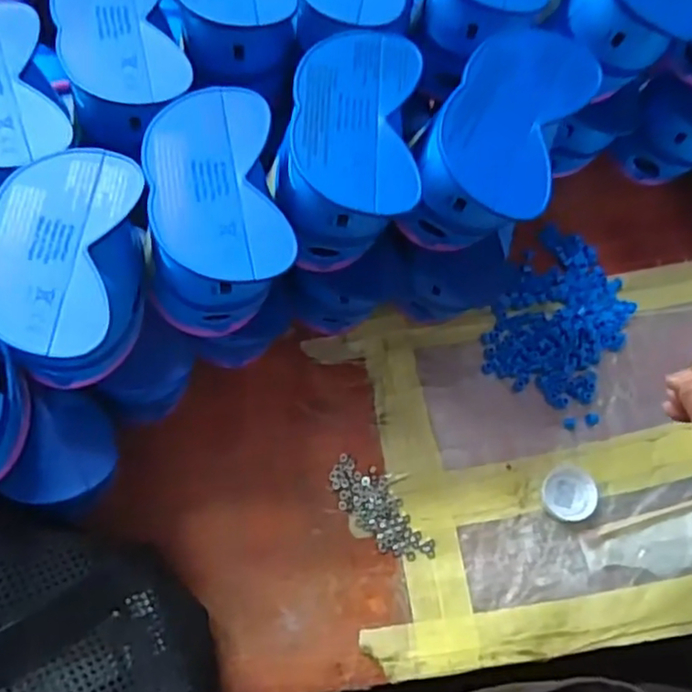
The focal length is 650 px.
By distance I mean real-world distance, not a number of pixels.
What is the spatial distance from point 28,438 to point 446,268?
9.45 inches

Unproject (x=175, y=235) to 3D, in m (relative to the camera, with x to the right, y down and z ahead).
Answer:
(-0.072, -0.047, 0.275)

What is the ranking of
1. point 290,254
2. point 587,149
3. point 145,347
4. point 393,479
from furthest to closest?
point 587,149
point 393,479
point 145,347
point 290,254

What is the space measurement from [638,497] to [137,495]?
0.30 metres

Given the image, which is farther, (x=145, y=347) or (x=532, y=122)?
(x=145, y=347)

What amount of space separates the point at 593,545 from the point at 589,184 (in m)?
0.27

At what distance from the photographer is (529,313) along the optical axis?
0.43m

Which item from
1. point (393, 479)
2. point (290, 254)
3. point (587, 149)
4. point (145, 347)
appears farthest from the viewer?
point (587, 149)

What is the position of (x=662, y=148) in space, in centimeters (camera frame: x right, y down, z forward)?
(21.3, -13.3, 43.8)

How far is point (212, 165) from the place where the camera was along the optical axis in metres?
0.29

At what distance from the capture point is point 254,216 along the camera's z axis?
284 millimetres

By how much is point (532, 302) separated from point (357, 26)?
209 mm

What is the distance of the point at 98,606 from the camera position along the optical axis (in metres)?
0.32

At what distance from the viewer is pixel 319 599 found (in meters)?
0.38

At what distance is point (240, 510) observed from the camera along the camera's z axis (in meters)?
0.40

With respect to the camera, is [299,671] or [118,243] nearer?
[118,243]

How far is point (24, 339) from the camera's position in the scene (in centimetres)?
25.9

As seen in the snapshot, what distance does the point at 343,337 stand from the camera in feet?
1.42

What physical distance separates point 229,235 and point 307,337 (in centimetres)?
15.9

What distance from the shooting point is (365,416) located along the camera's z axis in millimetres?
412

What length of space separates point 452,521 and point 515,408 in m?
0.08

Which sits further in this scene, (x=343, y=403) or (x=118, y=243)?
(x=343, y=403)

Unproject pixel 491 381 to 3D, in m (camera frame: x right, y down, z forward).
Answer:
(0.093, 0.023, 0.419)
